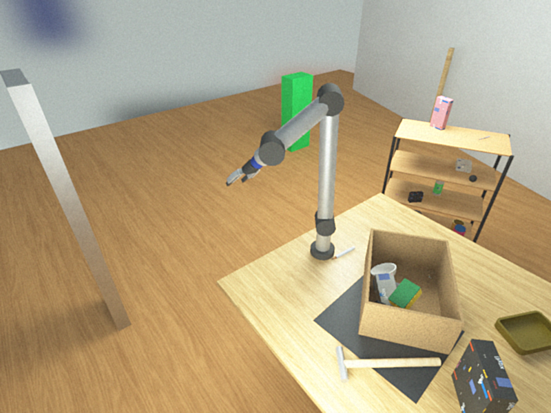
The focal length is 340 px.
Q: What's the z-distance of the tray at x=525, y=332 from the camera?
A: About 1.2 meters.
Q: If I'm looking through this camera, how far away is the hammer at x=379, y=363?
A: The depth is 1.1 meters.
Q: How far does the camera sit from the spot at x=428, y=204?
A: Somewhere near 2.2 meters.
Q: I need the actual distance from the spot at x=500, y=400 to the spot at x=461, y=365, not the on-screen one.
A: 0.2 meters
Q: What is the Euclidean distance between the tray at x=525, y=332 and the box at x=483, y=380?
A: Roughly 0.5 meters.
